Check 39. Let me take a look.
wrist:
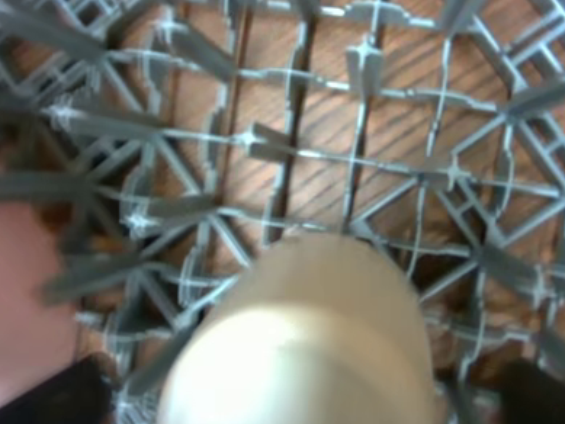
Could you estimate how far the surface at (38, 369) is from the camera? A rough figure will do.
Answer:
approx. 16 cm
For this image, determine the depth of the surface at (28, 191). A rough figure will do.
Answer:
approx. 23 cm
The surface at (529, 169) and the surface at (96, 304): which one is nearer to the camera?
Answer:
the surface at (529, 169)
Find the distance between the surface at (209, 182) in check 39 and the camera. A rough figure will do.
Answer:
approx. 26 cm
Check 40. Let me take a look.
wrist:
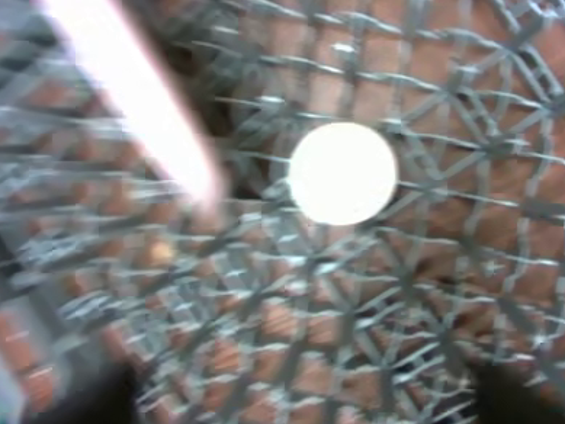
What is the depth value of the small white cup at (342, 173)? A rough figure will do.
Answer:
approx. 26 cm
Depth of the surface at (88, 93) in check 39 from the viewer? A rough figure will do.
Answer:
approx. 27 cm
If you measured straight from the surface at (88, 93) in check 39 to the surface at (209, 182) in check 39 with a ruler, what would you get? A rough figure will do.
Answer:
approx. 9 cm
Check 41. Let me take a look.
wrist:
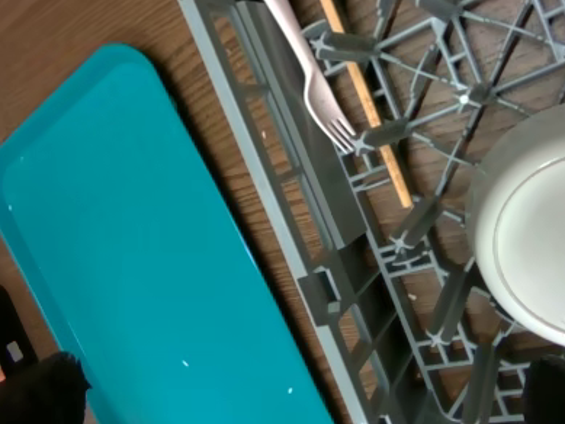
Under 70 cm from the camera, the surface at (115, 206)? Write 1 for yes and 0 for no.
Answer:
1
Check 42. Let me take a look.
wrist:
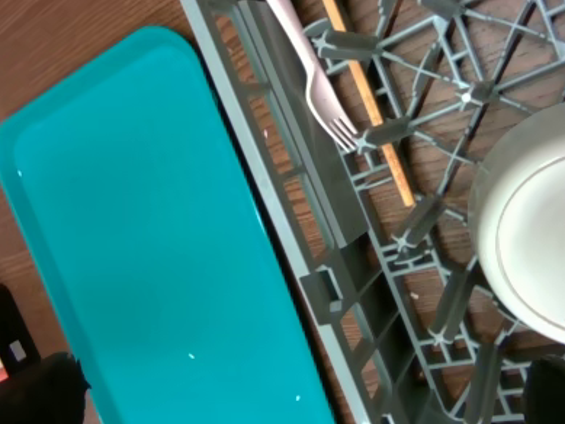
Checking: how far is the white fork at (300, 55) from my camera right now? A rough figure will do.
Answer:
approx. 29 cm
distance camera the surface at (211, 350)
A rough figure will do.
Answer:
approx. 45 cm
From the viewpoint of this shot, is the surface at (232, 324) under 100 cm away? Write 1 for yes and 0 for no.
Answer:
1
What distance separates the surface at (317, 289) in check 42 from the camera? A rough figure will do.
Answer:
approx. 26 cm
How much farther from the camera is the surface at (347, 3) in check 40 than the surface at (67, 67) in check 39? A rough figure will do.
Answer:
9 cm
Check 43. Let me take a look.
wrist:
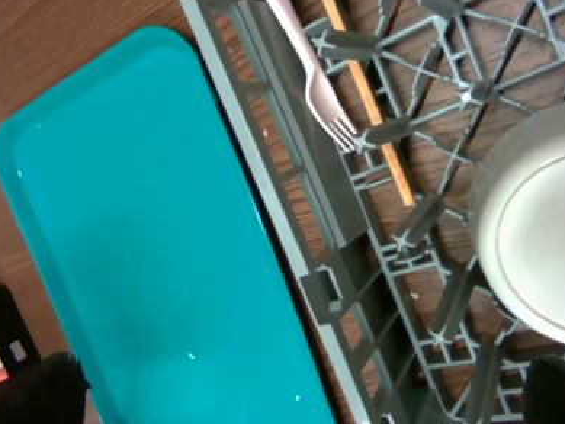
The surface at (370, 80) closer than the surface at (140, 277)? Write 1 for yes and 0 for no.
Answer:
1
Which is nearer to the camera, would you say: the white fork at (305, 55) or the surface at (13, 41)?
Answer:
the white fork at (305, 55)
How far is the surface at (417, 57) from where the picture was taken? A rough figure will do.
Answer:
approx. 28 cm
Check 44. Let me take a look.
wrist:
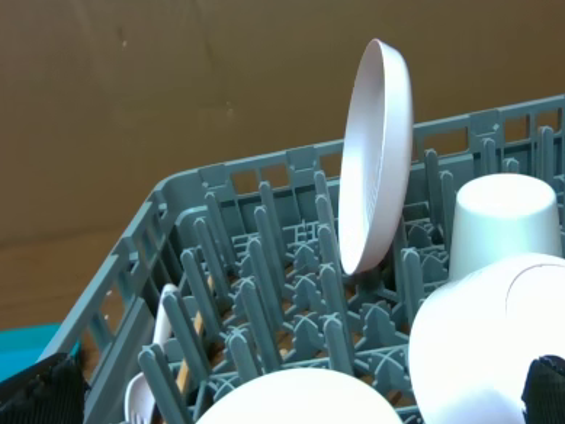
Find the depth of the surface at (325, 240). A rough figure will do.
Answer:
approx. 34 cm
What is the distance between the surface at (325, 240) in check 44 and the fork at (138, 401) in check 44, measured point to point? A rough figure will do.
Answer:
approx. 17 cm
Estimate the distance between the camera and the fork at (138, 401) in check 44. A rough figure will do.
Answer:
approx. 33 cm
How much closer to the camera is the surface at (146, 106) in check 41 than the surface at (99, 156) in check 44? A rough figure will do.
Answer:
23 cm
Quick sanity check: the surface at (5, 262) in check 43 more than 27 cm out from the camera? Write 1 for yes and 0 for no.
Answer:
1
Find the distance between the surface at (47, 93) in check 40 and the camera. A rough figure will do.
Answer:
approx. 41 cm
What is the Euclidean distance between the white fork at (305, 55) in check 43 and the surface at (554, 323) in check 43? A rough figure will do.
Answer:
approx. 20 cm
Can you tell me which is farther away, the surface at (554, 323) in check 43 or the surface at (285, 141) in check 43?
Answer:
the surface at (285, 141) in check 43
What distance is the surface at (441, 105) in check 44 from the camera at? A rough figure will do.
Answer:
approx. 56 cm
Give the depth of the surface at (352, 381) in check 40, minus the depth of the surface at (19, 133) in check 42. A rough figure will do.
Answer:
-12 cm
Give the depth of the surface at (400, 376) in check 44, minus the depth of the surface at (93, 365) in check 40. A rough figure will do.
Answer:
-11 cm
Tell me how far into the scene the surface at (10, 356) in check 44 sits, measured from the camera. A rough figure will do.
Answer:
approx. 45 cm
